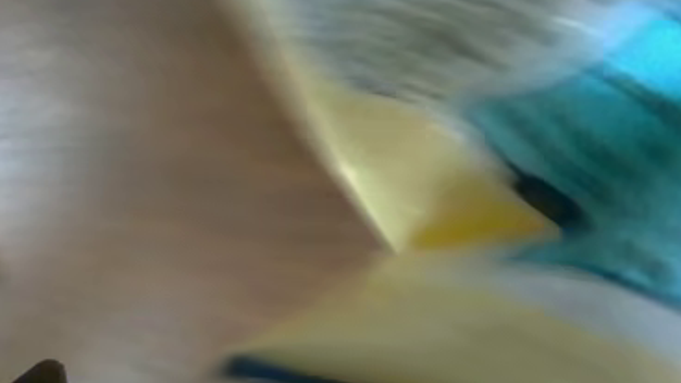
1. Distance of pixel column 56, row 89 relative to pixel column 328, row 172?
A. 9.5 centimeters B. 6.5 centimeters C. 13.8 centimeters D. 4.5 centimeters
B
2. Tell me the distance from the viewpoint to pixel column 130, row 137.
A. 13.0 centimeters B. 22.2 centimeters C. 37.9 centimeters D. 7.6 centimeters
A
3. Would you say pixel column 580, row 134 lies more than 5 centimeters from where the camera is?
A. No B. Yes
B
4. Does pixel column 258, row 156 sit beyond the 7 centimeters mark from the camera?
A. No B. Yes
B
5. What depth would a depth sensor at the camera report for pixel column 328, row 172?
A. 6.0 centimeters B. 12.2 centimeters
B
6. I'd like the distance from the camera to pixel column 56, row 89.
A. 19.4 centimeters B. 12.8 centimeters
B
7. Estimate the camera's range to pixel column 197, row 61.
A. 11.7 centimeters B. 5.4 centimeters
A
